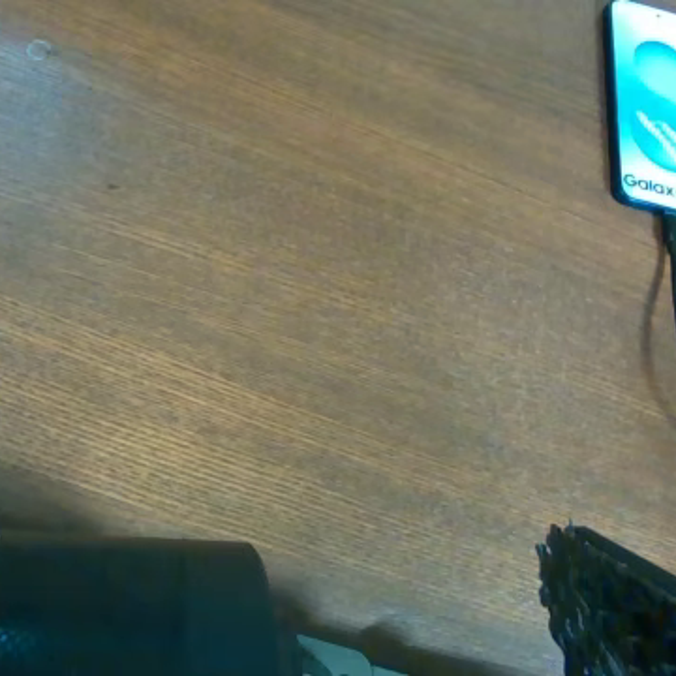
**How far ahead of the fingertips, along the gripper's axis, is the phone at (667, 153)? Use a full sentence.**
The forward offset of the phone at (667, 153) from the gripper's fingertips along the approach axis is 32.1cm.

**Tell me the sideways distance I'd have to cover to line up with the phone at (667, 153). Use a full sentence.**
The lateral shift required before the jaws line up with the phone at (667, 153) is 24.6cm right.

